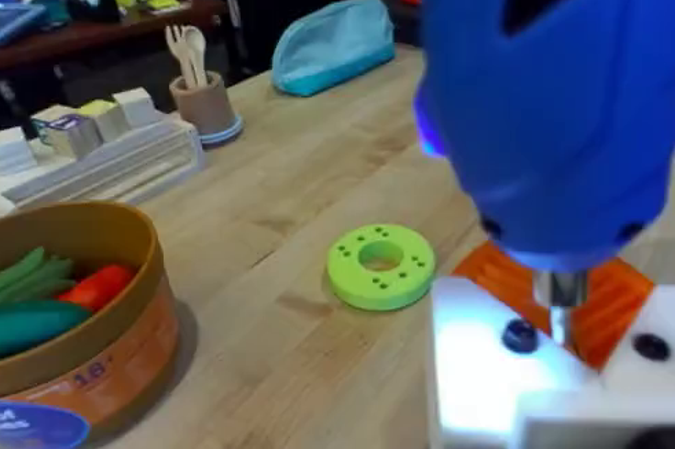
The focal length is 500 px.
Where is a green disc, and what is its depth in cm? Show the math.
Pixel: (381, 256)
Edges: (327, 267), (433, 267)
Span in pixels = 433 - 327 = 106 px
Actual span ~ 8.5 cm
Distance from the camera = focal length * actual span / span in pixels = 500 * 8.5 / 106 = 40.1 cm
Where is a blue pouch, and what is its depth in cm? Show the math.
Pixel: (336, 43)
Edges: (315, 12), (344, 80)
Span in pixels = sqrt((344 - 315)**2 + (80 - 12)**2) = 74 px
Actual span ~ 9.9 cm
Distance from the camera = focal length * actual span / span in pixels = 500 * 9.9 / 74 = 66.9 cm
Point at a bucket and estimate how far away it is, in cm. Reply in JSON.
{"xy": [68, 392], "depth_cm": 26.4}
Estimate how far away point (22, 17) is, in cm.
123.1
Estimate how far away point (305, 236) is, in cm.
45.9
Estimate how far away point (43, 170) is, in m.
0.46
